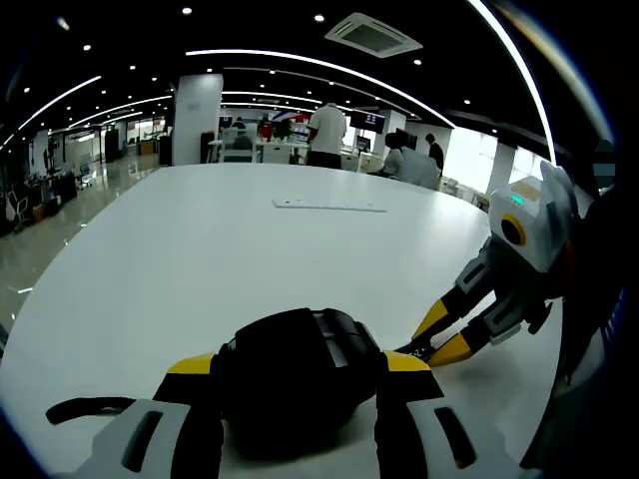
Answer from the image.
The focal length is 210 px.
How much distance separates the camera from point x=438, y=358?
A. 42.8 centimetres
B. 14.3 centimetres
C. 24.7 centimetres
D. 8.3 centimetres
B
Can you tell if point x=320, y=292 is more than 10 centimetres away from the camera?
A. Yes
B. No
A
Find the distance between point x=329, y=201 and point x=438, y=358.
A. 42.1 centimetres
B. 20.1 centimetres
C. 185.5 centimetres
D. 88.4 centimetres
A
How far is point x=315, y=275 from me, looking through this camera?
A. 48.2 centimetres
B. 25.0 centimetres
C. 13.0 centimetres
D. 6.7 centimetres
B
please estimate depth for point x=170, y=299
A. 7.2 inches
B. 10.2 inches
A
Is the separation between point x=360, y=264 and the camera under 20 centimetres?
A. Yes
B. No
B
